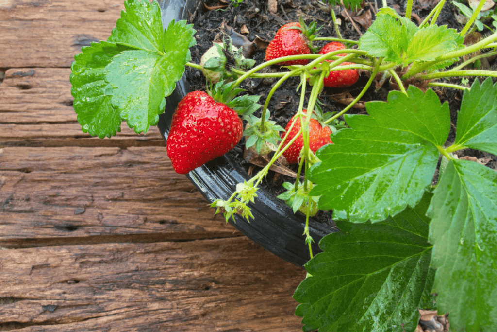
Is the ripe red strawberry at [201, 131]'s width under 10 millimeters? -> no
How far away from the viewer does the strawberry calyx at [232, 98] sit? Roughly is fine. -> around 198 millimeters
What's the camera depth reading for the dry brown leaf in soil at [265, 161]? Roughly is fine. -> around 203 millimeters
